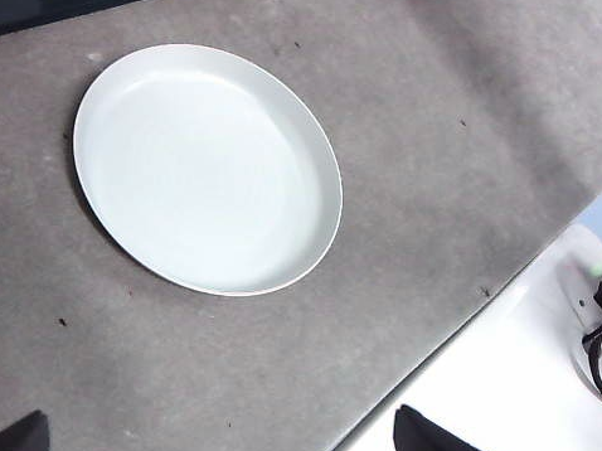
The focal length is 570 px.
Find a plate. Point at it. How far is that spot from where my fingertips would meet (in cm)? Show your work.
Where the fingertips would meet: at (228, 424), depth: about 12.3 cm
Plate: at (209, 173), depth: about 39.2 cm
Forward = object depth - fingertip depth = 39.2 - 12.3 = 26.9 cm
Right of the fingertips: about -1.1 cm
Down from the fingertips: about -10.8 cm
Distance = sqrt(forward^2 + right^2 + down^2) = sqrt(26.9^2 + (-1.1)^2 + (-10.8)^2) = 29.0 cm
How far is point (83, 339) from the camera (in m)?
0.324
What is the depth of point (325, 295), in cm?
39.5
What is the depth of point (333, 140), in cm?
44.9
